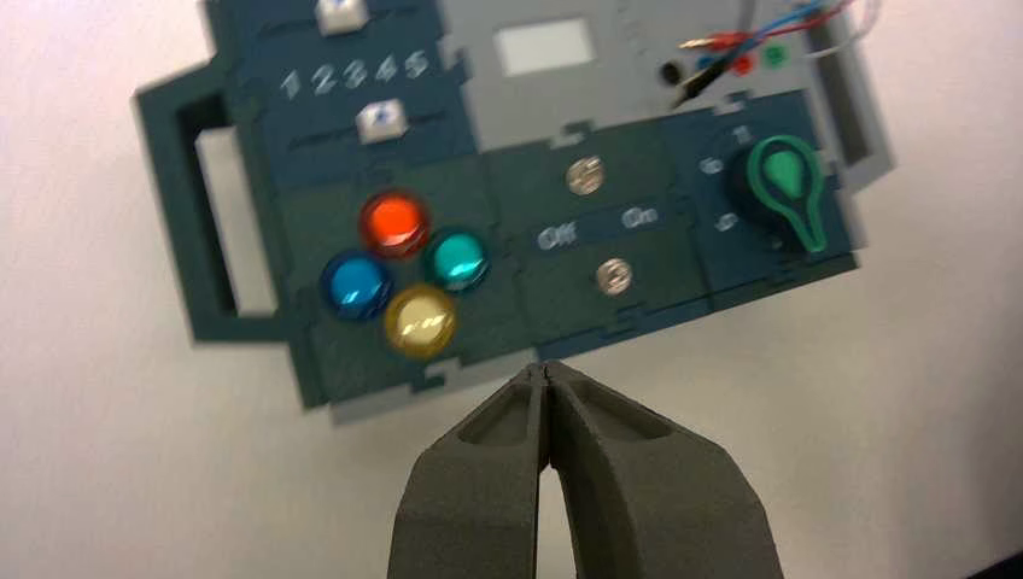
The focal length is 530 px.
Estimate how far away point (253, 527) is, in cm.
30.0
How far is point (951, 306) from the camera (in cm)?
41.6
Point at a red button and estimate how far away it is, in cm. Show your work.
Location: (392, 223)
Edge pixels: (361, 223), (427, 223)
Size in the image = 427 - 361 = 66 px
Actual size ~ 3.0 cm
Distance from the camera = focal length * actual size / size in the image = 530 * 3.0 / 66 = 24.1 cm
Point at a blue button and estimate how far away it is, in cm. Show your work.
Location: (356, 278)
Edge pixels: (338, 257), (375, 313)
Size in the image = sqrt((375 - 338)**2 + (313 - 257)**2) = 67 px
Actual size ~ 3.0 cm
Distance from the camera = focal length * actual size / size in the image = 530 * 3.0 / 67 = 23.7 cm
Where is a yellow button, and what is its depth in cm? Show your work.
Location: (420, 310)
Edge pixels: (420, 285), (420, 357)
Size in the image = 357 - 285 = 72 px
Actual size ~ 3.3 cm
Distance from the camera = focal length * actual size / size in the image = 530 * 3.3 / 72 = 24.3 cm
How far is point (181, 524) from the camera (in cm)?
29.3
